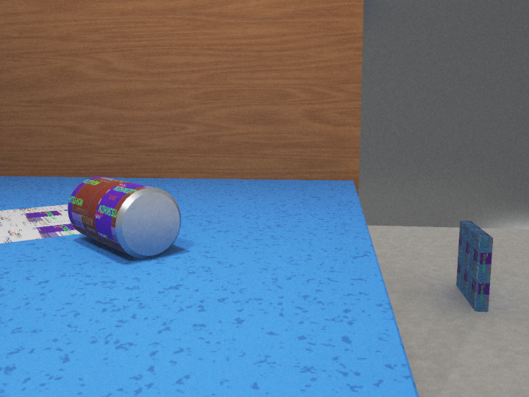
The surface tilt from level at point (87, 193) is 50°.
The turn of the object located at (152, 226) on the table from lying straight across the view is 49°.
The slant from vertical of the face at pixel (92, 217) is 3°.
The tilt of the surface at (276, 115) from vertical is 0°.
